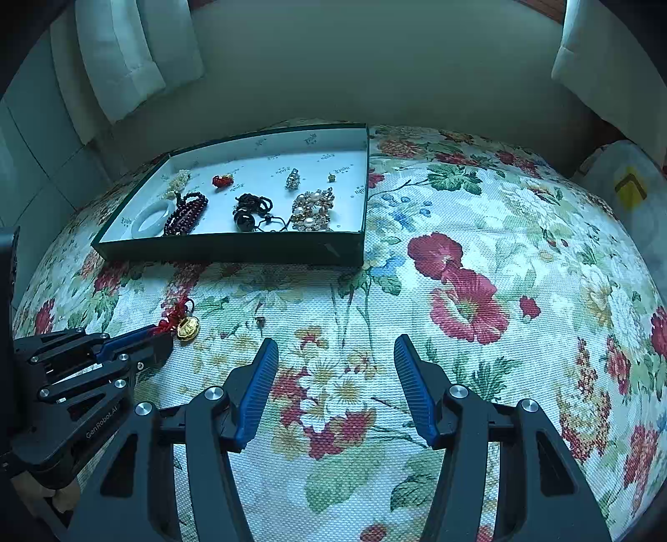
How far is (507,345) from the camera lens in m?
0.141

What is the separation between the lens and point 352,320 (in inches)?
6.49

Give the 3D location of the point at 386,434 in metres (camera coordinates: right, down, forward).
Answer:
(0.027, 0.086, 0.120)

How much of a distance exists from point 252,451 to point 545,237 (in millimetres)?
309

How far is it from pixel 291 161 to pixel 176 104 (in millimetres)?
447

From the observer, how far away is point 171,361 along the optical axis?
153mm

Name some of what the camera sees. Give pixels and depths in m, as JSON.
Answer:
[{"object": "tray", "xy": [234, 249], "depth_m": 0.188}, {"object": "charm", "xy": [188, 327], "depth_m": 0.166}, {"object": "floral cloth", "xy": [459, 291], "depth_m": 0.170}]

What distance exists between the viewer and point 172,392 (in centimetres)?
14.0

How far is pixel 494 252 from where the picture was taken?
0.187 m

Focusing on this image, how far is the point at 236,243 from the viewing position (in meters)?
0.181

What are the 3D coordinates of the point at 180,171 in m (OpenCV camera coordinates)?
(-0.229, -0.157, 0.300)

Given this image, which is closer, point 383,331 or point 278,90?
point 383,331

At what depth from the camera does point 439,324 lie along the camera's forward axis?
157mm

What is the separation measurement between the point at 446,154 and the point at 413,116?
18.6cm

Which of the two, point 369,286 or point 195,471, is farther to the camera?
point 369,286

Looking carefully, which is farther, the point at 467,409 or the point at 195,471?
the point at 467,409

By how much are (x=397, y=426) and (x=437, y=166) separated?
0.279 metres

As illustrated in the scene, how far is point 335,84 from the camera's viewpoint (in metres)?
0.406
